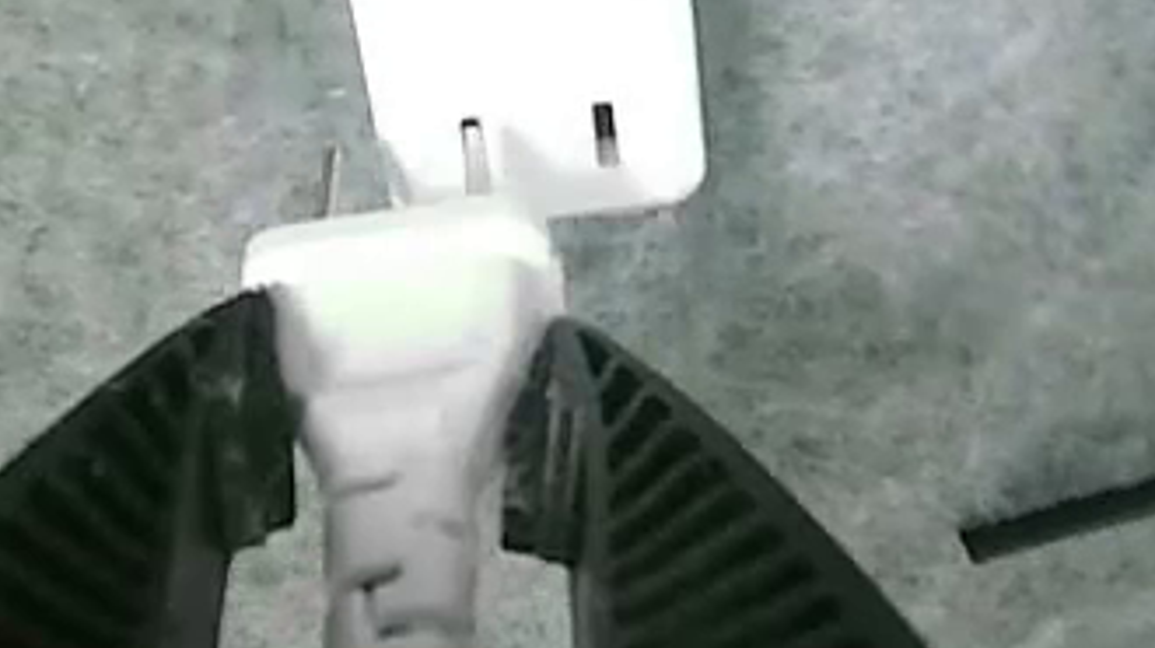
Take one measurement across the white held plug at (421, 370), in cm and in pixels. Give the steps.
Physical span ≈ 3.2 cm
Edges: (389, 211), (475, 629)
Span in pixels = √((475 − 389)² + (629 − 211)²) = 427 px
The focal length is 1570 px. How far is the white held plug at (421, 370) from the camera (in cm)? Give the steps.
Distance from the camera = focal length × physical span / span in pixels = 1570 × 3.2 / 427 = 11.8 cm
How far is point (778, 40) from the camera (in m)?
0.16
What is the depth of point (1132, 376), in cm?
17.4
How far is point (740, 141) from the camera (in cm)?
16.2
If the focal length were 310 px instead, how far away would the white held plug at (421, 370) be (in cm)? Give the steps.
Distance from the camera = focal length × physical span / span in pixels = 310 × 3.2 / 427 = 2.3 cm
